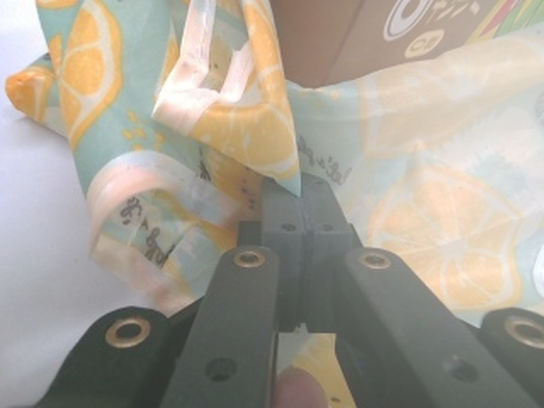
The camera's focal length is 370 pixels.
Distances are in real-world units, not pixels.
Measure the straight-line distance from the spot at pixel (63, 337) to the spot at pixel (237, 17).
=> Close to 91 mm.
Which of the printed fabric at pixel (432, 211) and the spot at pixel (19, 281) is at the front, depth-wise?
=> Pretty sure it's the spot at pixel (19, 281).
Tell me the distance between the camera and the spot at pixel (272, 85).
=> That's 82 mm.
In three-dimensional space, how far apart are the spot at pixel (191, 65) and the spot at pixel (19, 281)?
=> I'd say 73 mm.
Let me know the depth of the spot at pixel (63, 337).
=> About 93 mm.
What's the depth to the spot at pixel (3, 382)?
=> The depth is 85 mm.
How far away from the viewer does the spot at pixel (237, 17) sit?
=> About 86 mm from the camera.
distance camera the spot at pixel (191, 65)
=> Estimated at 87 mm.
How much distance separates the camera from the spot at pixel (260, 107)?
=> Its depth is about 82 mm.
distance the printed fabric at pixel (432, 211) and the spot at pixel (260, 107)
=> About 71 mm.
